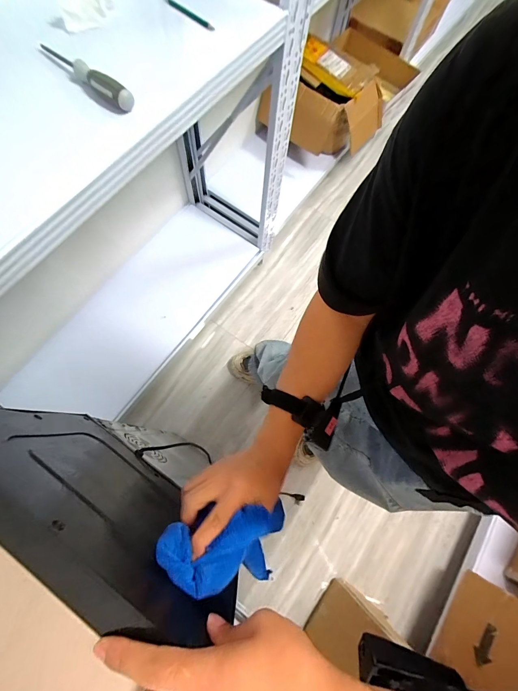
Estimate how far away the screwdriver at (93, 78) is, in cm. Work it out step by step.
Edges: (41, 43), (131, 111)
Physical span across the line of sight ≈ 18.2 cm
Apparent span = √((131 − 41)² + (111 − 43)²) = 113 px
Focal length ≈ 310 px
Depth = focal length × physical span / apparent span = 310 × 18.2 / 113 = 49.9 cm
